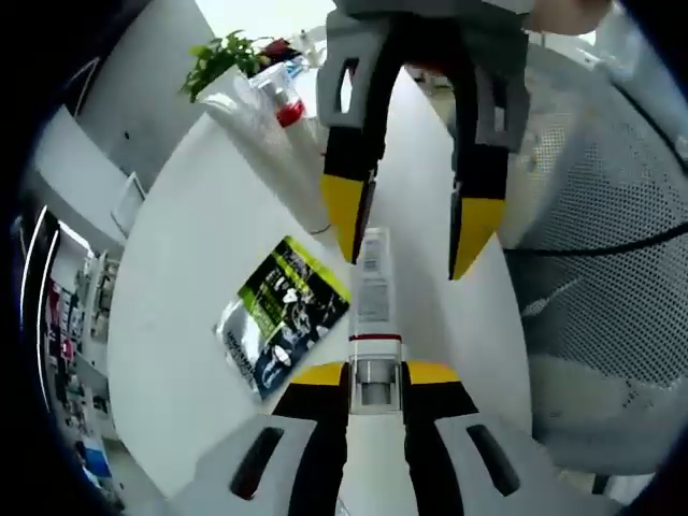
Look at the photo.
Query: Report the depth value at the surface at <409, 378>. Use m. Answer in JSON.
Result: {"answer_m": 0.088}
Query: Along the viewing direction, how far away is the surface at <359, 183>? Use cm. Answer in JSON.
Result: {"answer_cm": 9.4}
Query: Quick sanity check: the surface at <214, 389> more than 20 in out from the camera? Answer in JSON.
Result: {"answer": false}
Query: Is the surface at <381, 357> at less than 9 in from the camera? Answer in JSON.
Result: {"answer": true}
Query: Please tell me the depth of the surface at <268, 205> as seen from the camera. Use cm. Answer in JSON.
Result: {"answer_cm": 29.1}
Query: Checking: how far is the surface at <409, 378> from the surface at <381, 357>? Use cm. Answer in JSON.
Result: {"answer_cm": 2.6}
